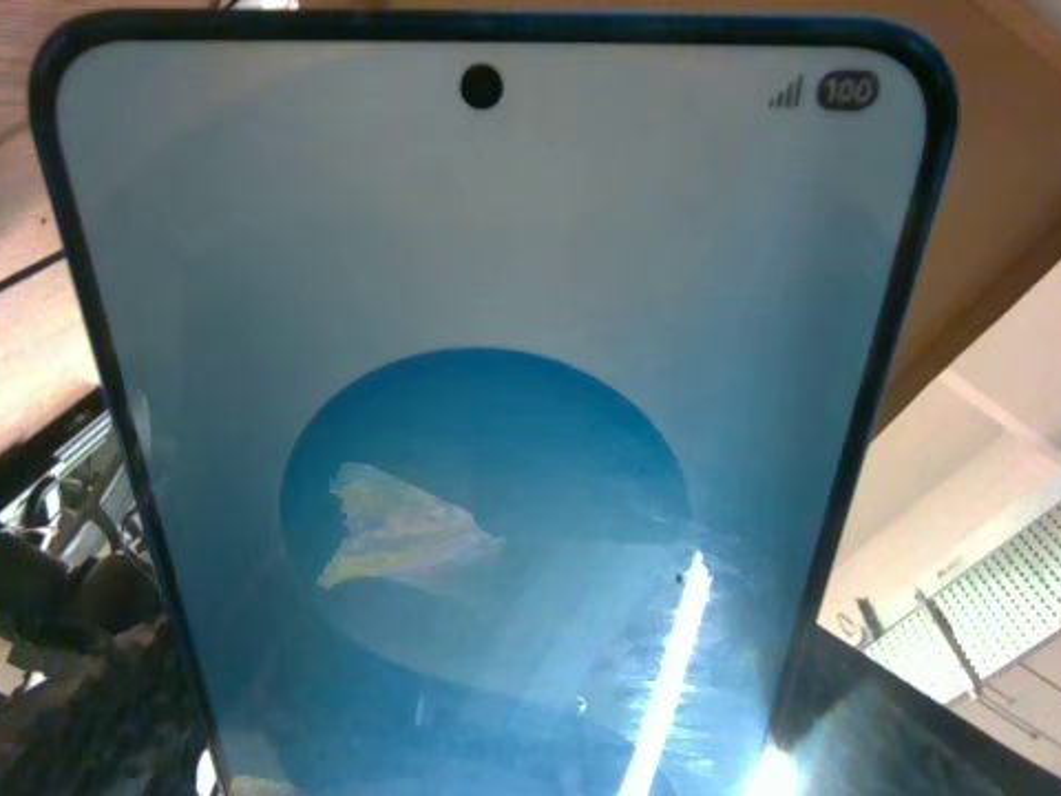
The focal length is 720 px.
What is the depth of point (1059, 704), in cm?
221.1
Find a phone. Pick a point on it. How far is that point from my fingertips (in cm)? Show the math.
Where the fingertips would meet: pixel (500, 653), depth ≈ 9.5 cm
Phone: pixel (494, 255), depth ≈ 6.8 cm
Forward = object depth − fingertip depth = 6.8 − 9.5 = -2.7 cm
Right of the fingertips ≈ 0.0 cm
Down from the fingertips ≈ -4.7 cm
Total distance = √(forward² + right² + down²) = √((-2.7)² + 0.0² + (-4.7)²) = 5.4 cm
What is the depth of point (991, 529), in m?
2.50
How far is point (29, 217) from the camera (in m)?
0.38
